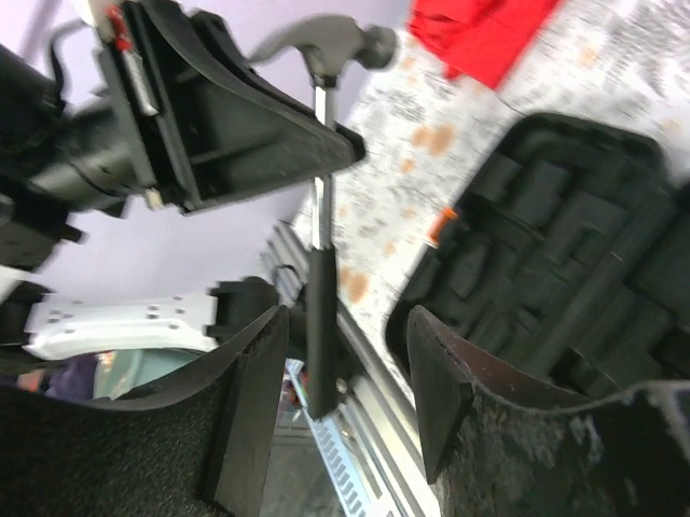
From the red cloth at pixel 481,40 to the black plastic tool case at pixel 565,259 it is 28.1 cm.
